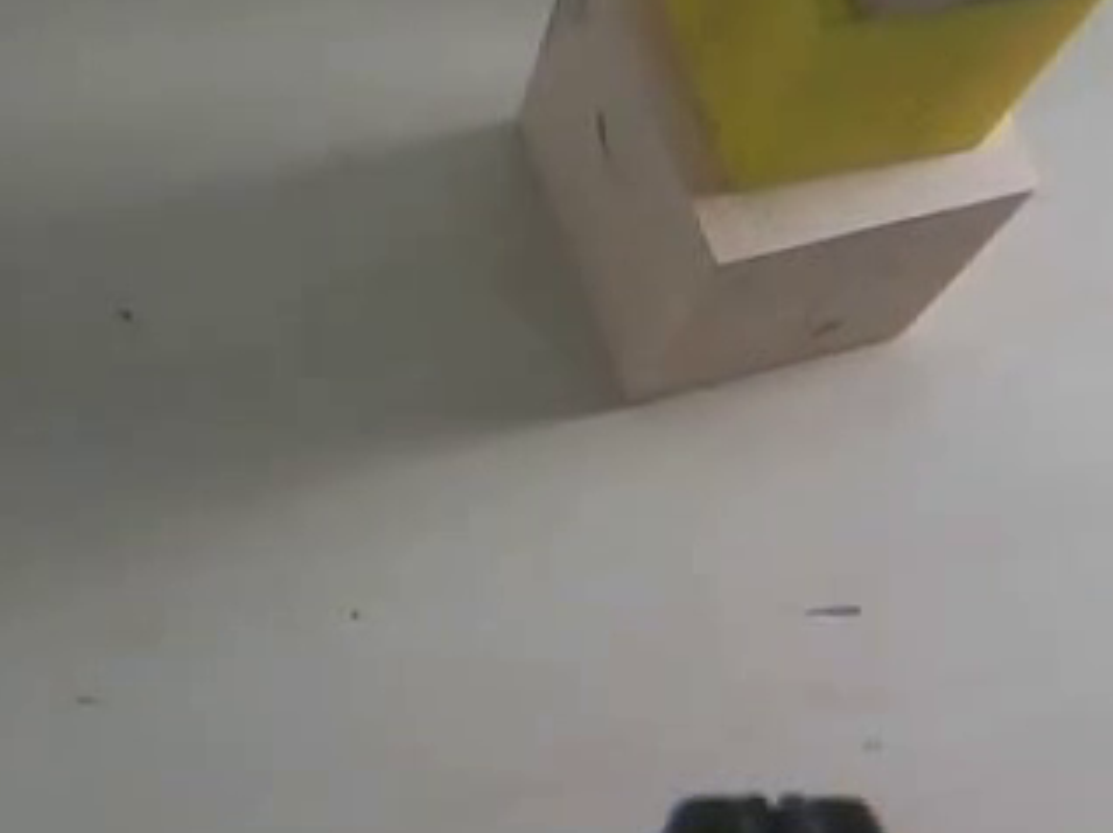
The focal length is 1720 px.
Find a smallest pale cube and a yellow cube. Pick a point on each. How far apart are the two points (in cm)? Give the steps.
Smallest pale cube: pixel (712, 281), depth ≈ 34.8 cm
Yellow cube: pixel (813, 89), depth ≈ 31.4 cm
Offset across the image ≈ 3.7 cm
Depth offset = 34.8 − 31.4 = 3.4 cm
Total distance = √(offset across the image² + depth offset²) = √(3.7² + 3.4²) = 5.0 cm
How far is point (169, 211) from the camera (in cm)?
39.4
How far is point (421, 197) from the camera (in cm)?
41.4
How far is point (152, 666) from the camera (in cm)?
35.8
